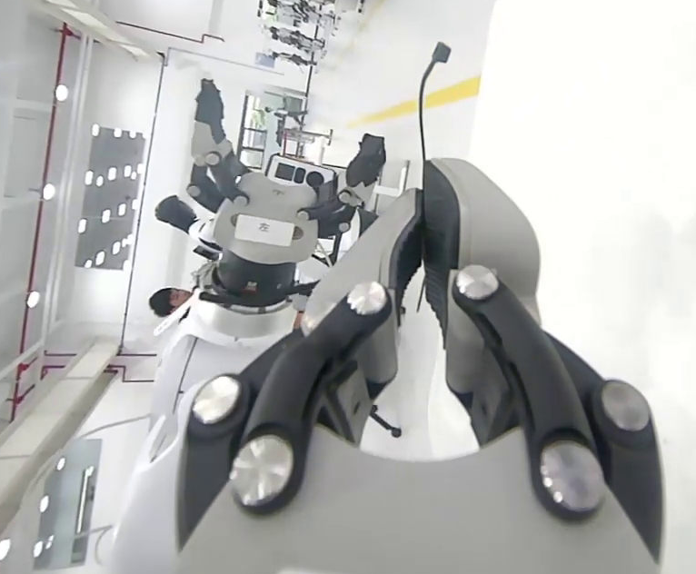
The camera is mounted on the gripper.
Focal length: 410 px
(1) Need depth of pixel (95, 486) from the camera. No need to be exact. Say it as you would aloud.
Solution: Twenty-three feet.
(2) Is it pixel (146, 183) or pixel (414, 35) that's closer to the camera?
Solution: Pixel (414, 35).
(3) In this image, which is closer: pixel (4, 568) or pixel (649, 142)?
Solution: Pixel (649, 142).
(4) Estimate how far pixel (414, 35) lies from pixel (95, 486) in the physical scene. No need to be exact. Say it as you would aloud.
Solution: Twenty-three feet.
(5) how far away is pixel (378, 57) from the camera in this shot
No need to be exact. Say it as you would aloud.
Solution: Thirteen feet.
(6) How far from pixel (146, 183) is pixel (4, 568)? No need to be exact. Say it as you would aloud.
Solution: Sixteen feet.
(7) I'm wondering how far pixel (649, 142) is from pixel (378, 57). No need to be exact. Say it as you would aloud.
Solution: Fourteen feet.
